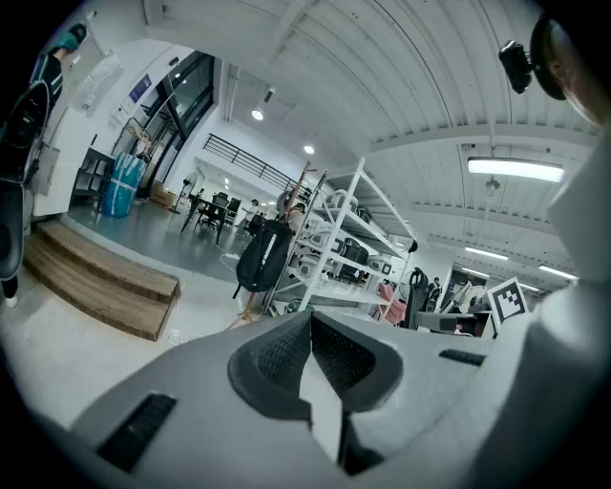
1. Tell me how far into the scene the point at (x=354, y=306) sits, measured from the camera.
It's roughly 2.70 metres from the lens.
2. Is the distance from the camera to the backpack at (x=263, y=257) smaller than the distance from the camera to the point at (x=228, y=250)? Write 1 for yes and 0 for no.
1
3. How much distance separates the camera from the point at (x=258, y=280)?
I'd estimate 1.00 metres.
4. So how far away from us is the point at (x=211, y=230) in this picture?
That's 3.70 metres.
